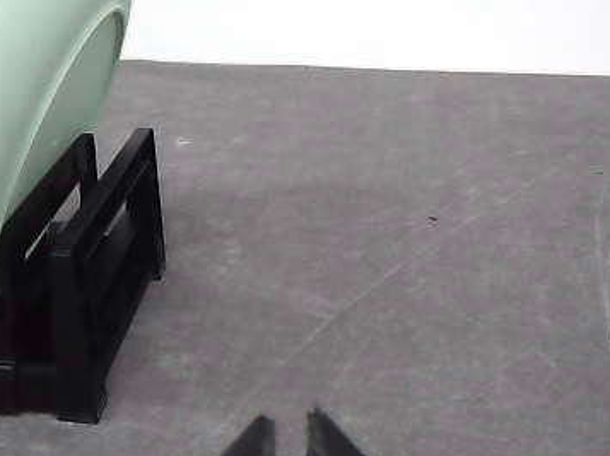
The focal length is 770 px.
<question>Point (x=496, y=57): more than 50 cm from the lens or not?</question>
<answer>yes</answer>
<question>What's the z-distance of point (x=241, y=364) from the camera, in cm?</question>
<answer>Looks like 33.5 cm.</answer>
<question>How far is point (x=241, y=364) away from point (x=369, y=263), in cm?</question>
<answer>Around 10.6 cm.</answer>
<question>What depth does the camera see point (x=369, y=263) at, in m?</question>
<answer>About 0.411 m.</answer>
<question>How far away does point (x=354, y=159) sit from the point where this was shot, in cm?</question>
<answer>Maybe 53.3 cm.</answer>
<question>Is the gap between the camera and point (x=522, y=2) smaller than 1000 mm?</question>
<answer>yes</answer>
